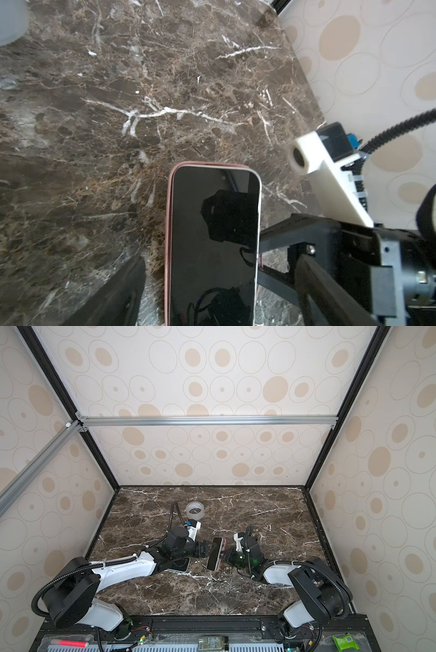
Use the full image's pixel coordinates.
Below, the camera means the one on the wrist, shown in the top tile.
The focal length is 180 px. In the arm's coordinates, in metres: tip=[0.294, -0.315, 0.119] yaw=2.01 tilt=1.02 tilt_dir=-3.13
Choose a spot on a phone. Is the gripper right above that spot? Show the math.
Phone: pixel (215, 239)
Going straight down, the gripper lands at: (173, 263)
Offset right in the image ≈ 0.024 m
Offset up in the image ≈ 0.015 m
Image right, in the arm's axes = (cos(yaw), sin(yaw)) = (cos(2.01), sin(2.01)) = (-0.425, 0.905)
Image up, in the arm's axes = (-sin(yaw), cos(yaw)) = (-0.905, -0.425)
Move = offset right · image right + offset up · image up = 0.024 · (-0.425, 0.905) + 0.015 · (-0.905, -0.425) = (-0.024, 0.015) m
New position = tip + move = (0.294, -0.315) + (-0.024, 0.015) = (0.270, -0.300) m
Length of the move = √((-0.024)² + 0.015²) = 0.028 m
Lined up (within 0.02 m)? 0.028 ≥ 0.02, so no
